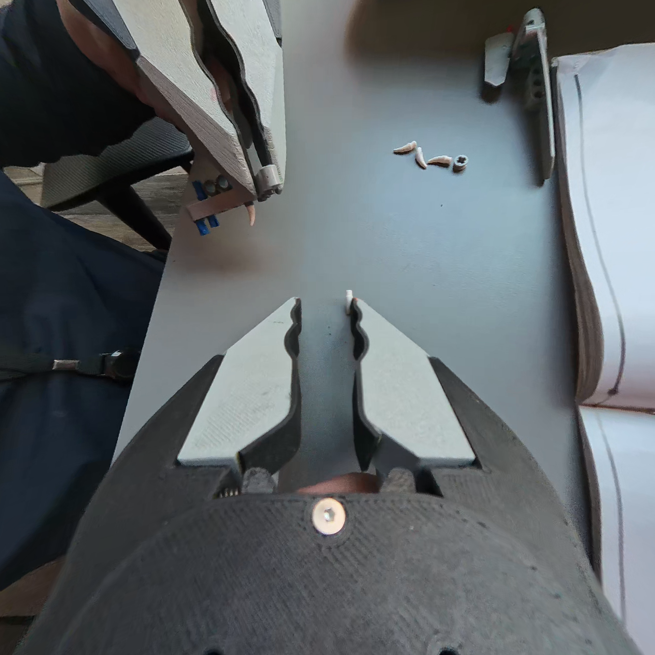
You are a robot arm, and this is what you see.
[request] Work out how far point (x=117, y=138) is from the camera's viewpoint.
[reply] Approximately 25.8 cm
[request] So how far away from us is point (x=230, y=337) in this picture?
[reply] Approximately 16.9 cm
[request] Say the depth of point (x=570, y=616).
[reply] Approximately 3.9 cm
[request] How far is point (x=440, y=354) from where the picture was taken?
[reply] Approximately 14.0 cm
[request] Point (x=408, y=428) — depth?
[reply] Approximately 7.0 cm
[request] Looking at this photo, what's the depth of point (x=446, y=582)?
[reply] Approximately 4.2 cm
